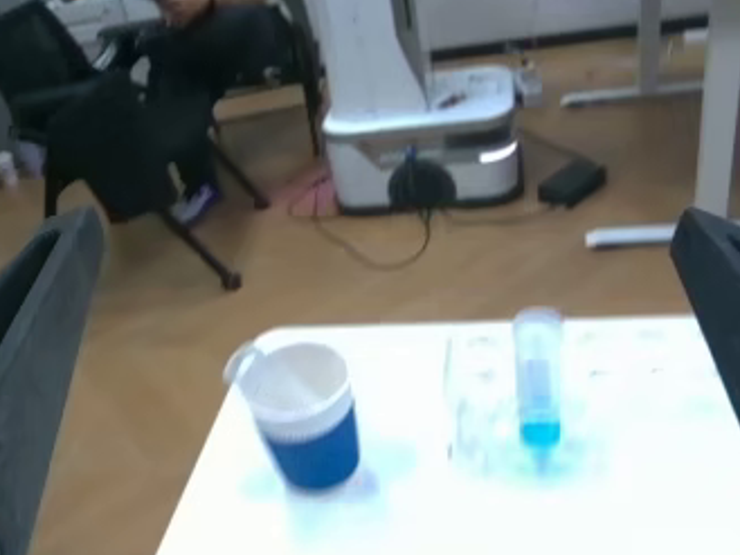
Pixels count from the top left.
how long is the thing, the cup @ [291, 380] About 10.4cm
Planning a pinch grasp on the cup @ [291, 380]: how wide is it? About 6.5cm
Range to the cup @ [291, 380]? About 50.5cm
